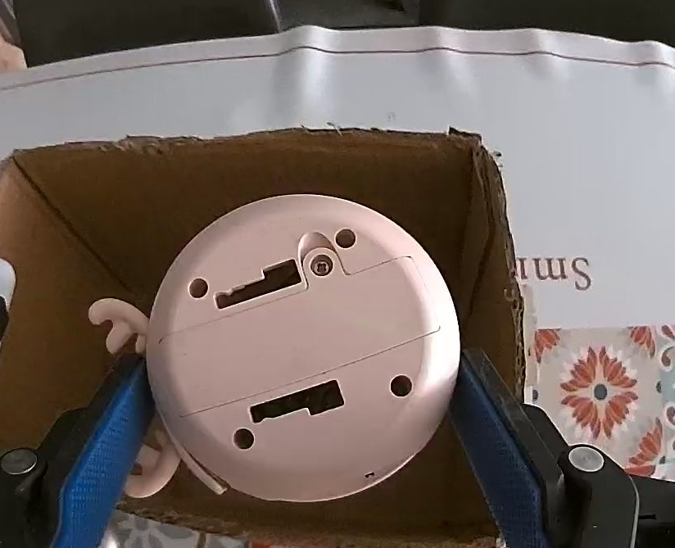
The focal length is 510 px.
Q1. Between the point at (461,147) and the point at (255,366), what's the distance? Report lengths in inches.
A1. 5.0 inches.

Q2. The point at (159,512) is how far from the point at (437,387)? Report lengths in inches.
A2. 3.9 inches.

Q3. Distance, the point at (25,401) to the point at (502,332)? Report lengths in inches.
A3. 9.4 inches.

Q4. Which is farther out, the point at (159,512) or the point at (437,387)?
A4. The point at (159,512).

Q5. What is the distance between the camera and the point at (502,332)? Report lengths in inches.
A5. 6.6 inches.

Q6. What depth does the camera see the point at (25,401) at? Report lengths in inches.
A6. 9.1 inches.

Q7. I'd like the distance from the camera to the point at (68,262). Report lengths in inches.
A7. 10.8 inches.

Q8. How far into the scene is the point at (461,147), counting from the camera? Report lengths in inches.
A8. 7.4 inches.

